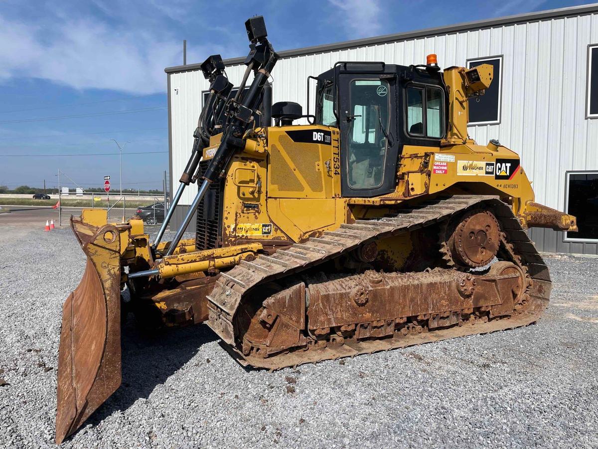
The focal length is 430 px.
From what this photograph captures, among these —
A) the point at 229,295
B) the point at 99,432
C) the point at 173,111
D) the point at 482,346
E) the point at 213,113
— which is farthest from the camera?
the point at 173,111

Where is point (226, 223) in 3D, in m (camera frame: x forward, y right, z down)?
(5.12, -0.86, -0.01)

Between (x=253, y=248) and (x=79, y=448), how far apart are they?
8.38 feet

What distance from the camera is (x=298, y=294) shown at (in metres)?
4.54

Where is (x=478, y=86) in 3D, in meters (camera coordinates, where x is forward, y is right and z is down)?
(6.02, 2.51, -1.94)

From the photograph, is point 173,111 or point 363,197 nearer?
point 363,197

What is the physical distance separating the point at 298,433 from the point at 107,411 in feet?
5.32

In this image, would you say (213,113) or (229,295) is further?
(213,113)

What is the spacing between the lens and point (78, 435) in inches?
128

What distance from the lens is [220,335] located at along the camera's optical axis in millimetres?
4254

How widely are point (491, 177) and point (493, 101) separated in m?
7.69

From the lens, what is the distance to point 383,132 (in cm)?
545

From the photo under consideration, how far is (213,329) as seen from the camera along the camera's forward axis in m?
4.42

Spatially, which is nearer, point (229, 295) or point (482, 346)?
point (229, 295)

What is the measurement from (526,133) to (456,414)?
34.8ft

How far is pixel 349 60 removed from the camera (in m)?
13.5

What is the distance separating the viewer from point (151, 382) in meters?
4.13

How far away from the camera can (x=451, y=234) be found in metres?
5.44

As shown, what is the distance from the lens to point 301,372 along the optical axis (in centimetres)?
436

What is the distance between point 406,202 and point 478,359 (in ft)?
6.79

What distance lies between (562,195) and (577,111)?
225 cm

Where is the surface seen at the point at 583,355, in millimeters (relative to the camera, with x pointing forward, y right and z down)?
(4852, 3217, 1483)

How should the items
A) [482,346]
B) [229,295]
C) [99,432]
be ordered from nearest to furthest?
[99,432] < [229,295] < [482,346]
